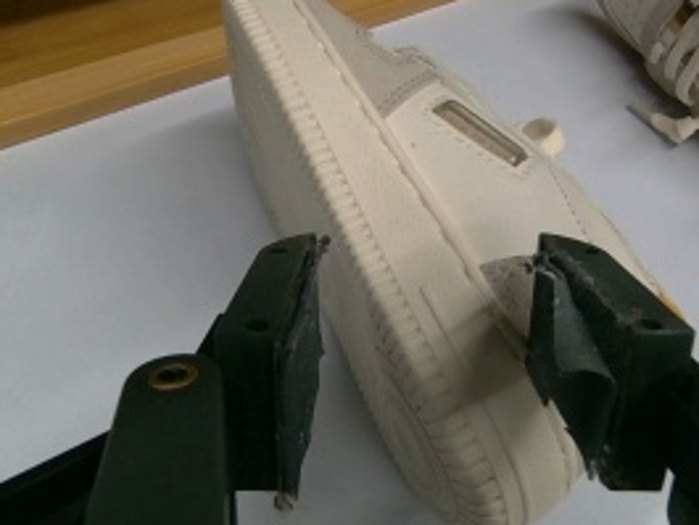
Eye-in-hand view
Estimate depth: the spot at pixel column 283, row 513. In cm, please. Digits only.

14.3

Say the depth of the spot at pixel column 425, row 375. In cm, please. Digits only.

9.6

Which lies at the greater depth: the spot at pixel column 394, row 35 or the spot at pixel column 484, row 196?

spot at pixel column 394, row 35

